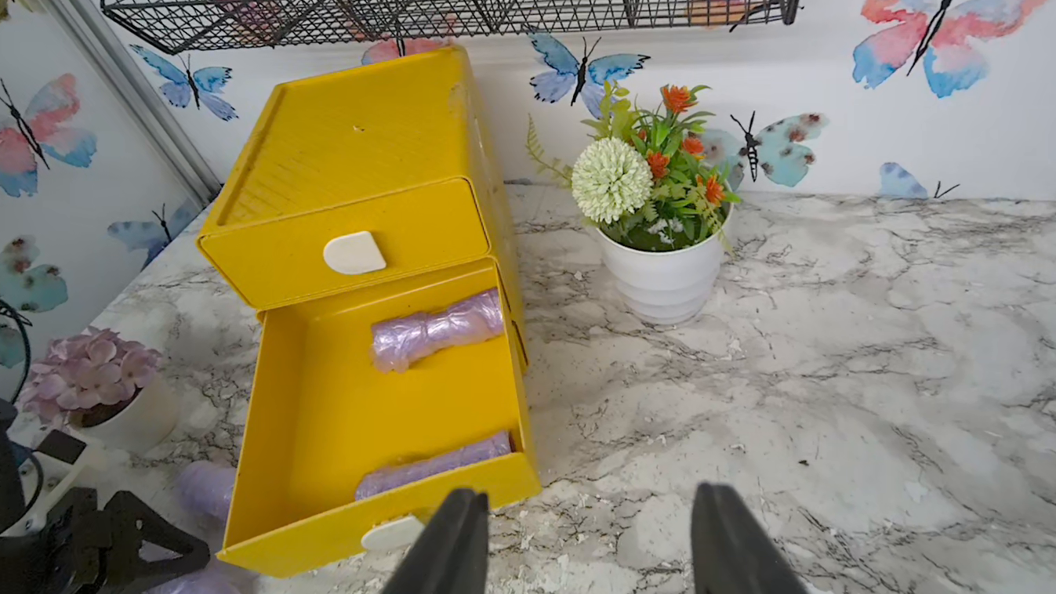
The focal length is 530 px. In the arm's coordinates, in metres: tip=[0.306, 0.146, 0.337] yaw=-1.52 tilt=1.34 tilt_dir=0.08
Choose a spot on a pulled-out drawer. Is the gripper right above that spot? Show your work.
Pulled-out drawer: at (307, 537)
Where the gripper would land: below the image
Error right in the image ≈ -0.191 m
Error up in the image ≈ 0.085 m
Image right, in the arm's axes = (cos(yaw), sin(yaw)) = (cos(-1.52), sin(-1.52)) = (0.051, -0.999)
Image up, in the arm's axes = (-sin(yaw), cos(yaw)) = (0.999, 0.051)
Move = error right × image right + error up × image up = -0.191 × (0.051, -0.999) + 0.085 × (0.999, 0.051) = (0.075, 0.195) m
New position = tip + move = (0.306, 0.146) + (0.075, 0.195) = (0.381, 0.341) m
Length of the move = √(0.075² + 0.195²) = 0.209 m
Lined up (within 0.02 m)? 0.209 ≥ 0.02, so no
